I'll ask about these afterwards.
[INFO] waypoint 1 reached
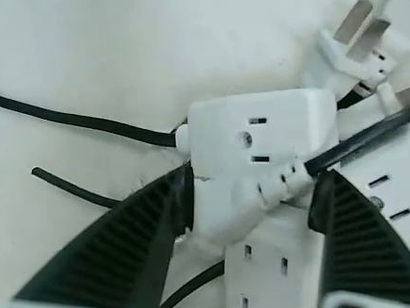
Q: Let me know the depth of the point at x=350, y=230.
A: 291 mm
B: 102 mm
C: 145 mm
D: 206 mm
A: B: 102 mm
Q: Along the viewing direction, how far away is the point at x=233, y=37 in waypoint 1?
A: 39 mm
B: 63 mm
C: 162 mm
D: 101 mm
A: C: 162 mm
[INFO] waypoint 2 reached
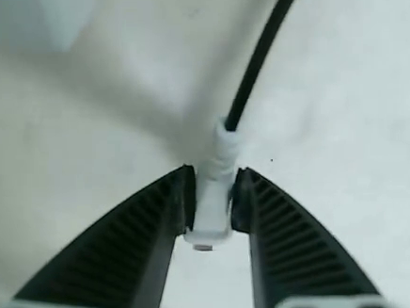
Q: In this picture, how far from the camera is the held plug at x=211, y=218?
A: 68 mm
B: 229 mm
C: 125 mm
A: C: 125 mm
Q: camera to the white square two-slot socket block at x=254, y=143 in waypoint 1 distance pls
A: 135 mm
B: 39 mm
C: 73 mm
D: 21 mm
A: A: 135 mm
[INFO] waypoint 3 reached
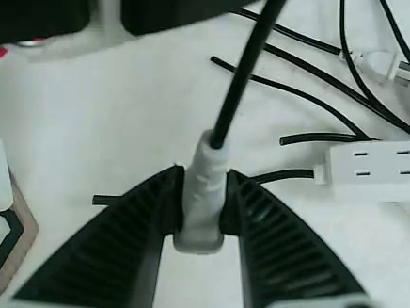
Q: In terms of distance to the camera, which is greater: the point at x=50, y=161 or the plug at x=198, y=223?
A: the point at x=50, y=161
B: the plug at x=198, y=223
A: A: the point at x=50, y=161
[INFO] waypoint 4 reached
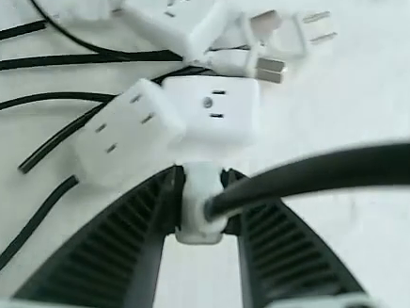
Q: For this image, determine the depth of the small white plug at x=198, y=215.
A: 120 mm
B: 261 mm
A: A: 120 mm
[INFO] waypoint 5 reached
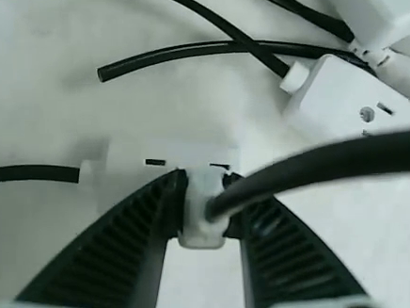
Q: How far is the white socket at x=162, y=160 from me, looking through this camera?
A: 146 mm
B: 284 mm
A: A: 146 mm
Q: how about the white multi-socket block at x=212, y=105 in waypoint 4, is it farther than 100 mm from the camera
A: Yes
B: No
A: A: Yes
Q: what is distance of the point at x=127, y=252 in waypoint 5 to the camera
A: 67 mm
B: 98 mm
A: B: 98 mm
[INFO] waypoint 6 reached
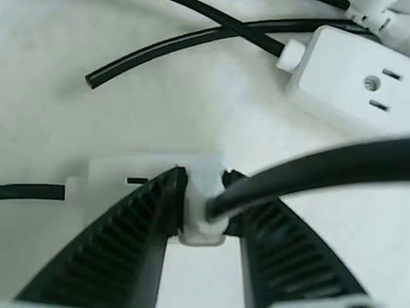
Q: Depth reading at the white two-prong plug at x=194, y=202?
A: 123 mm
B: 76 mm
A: A: 123 mm
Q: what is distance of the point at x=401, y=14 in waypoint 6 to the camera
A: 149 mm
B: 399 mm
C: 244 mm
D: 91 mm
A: A: 149 mm
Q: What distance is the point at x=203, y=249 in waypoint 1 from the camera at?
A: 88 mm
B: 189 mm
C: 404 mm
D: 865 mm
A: B: 189 mm
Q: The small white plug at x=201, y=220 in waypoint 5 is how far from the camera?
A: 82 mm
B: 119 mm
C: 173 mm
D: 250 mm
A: B: 119 mm
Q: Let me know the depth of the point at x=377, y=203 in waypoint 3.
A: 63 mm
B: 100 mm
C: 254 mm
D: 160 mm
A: C: 254 mm
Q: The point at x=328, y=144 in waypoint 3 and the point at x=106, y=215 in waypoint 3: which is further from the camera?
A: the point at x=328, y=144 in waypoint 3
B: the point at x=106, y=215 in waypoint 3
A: A: the point at x=328, y=144 in waypoint 3
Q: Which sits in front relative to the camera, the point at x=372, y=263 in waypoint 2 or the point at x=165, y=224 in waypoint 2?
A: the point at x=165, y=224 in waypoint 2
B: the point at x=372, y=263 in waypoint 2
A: A: the point at x=165, y=224 in waypoint 2
